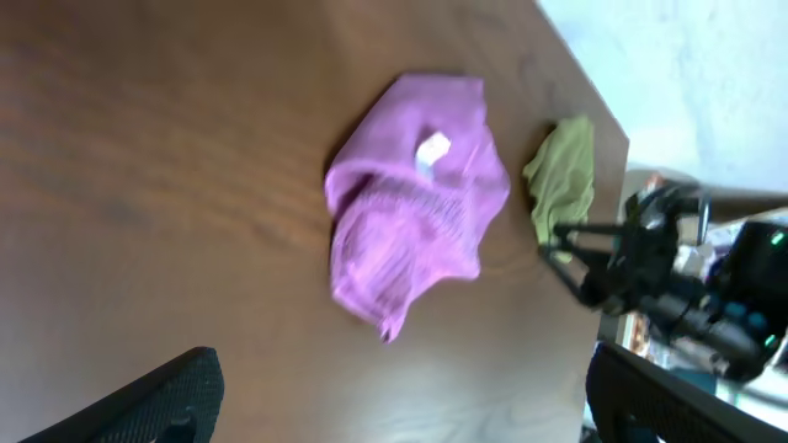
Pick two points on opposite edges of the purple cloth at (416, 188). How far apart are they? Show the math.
Actual size ≈ 19.4 cm
Endpoints: (409, 75), (424, 290)
Apparent size = √((424 - 409)² + (290 - 75)²) = 216 px
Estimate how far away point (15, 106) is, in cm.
16.7
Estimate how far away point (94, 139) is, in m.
0.187
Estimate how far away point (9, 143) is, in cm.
16.7
